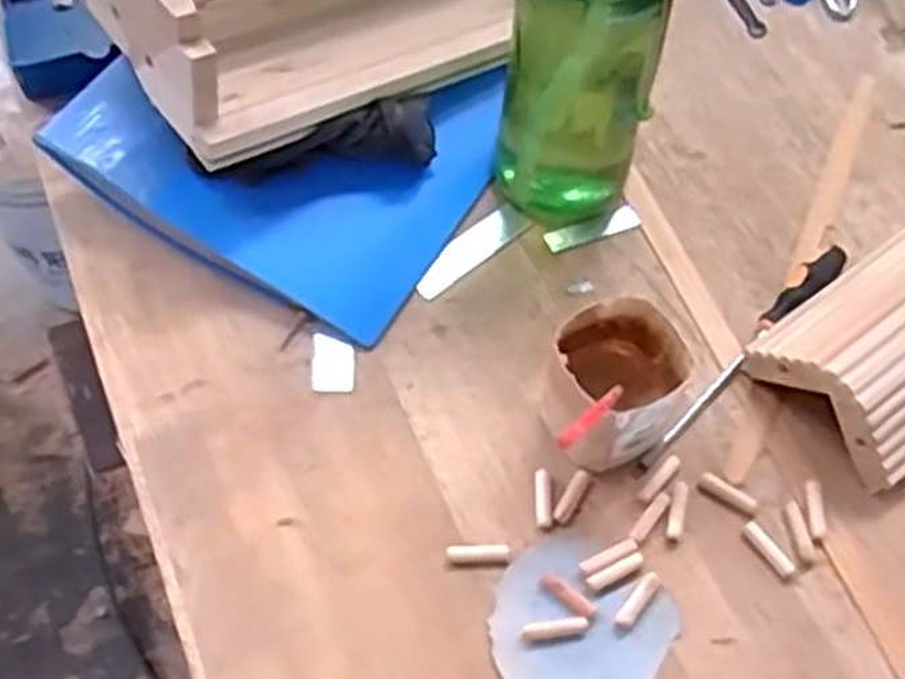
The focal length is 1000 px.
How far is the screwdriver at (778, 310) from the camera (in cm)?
70.6
